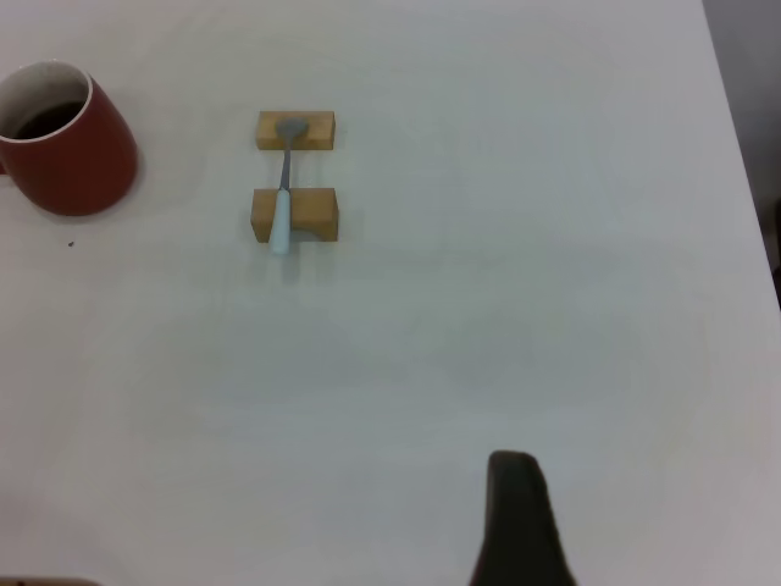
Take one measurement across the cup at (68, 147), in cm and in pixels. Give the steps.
Physical size: about 11.1 cm
Edges: (68, 65), (68, 215)
Size in pixels = 215 - 65 = 150 px
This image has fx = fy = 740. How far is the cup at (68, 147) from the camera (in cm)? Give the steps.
Distance = focal length * physical size / size in pixels = 740 * 11.1 / 150 = 54.8 cm
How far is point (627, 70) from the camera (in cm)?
64.6
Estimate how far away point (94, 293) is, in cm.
55.2
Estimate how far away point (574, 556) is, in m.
0.454
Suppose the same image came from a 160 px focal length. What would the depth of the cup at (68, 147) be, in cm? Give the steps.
Distance = focal length * physical size / size in pixels = 160 * 11.1 / 150 = 11.8 cm
